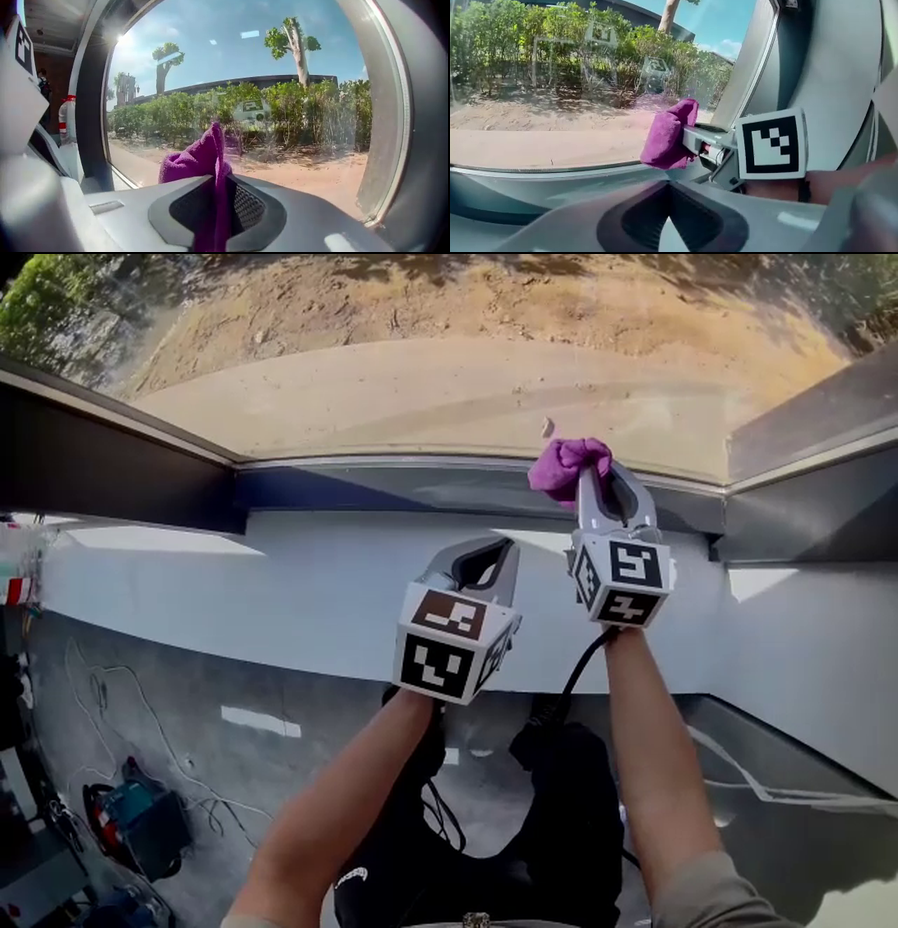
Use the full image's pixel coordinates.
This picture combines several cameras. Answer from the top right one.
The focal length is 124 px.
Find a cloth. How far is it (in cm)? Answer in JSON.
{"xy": [670, 136], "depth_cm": 20.5}
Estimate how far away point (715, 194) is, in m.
0.07
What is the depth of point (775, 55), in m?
0.28
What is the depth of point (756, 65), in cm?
34.1
